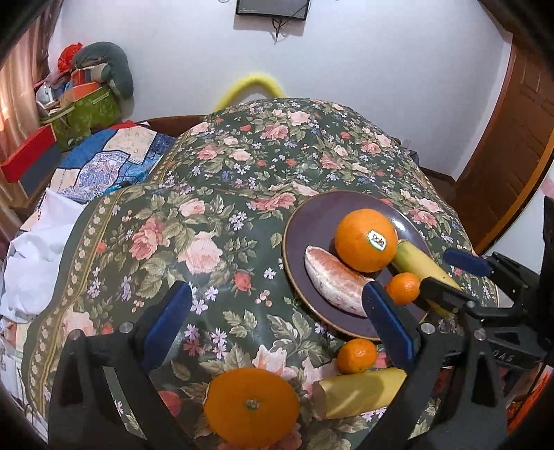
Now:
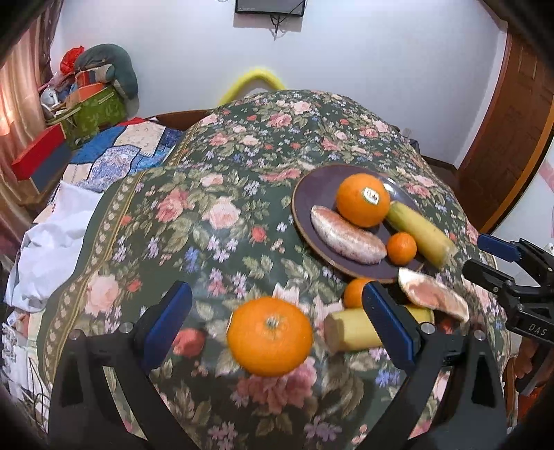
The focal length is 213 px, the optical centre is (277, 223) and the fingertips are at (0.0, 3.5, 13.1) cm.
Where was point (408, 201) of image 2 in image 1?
[415, 237]
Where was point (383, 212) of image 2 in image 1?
[389, 257]
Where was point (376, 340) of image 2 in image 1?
[368, 405]
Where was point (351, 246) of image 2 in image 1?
[349, 300]
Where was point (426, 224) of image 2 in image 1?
[433, 265]
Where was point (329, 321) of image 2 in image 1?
[318, 389]
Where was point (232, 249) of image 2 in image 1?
[211, 299]
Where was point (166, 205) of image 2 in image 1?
[140, 237]
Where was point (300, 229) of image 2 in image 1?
[291, 277]
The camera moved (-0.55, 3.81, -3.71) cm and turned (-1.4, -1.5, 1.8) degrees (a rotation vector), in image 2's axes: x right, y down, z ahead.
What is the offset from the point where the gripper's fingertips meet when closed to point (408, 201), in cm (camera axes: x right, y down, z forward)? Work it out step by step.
Match in image 1: (415, 237)
Lens distortion: too large to triangulate
Depth by eye ≈ 27.7 cm
Right of the camera ≈ 19.7 cm
Down from the camera ≈ -3.3 cm
From the fingertips = (right, down, depth) - fingertips = (19.7, -3.3, 27.7) - (0.0, 3.5, 13.1) = (19.7, -6.8, 14.6) cm
Between the fingers? no
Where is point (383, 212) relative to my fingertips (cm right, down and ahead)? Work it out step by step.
Match in image 1: (389, 257)
Lens distortion: too large to triangulate
Depth by eye ≈ 22.1 cm
Right of the camera ≈ 12.0 cm
Down from the camera ≈ -1.2 cm
From the fingertips = (right, down, depth) - fingertips = (12.0, -1.2, 22.1) - (0.0, 3.5, 13.1) = (12.0, -4.7, 9.0) cm
Between the fingers? no
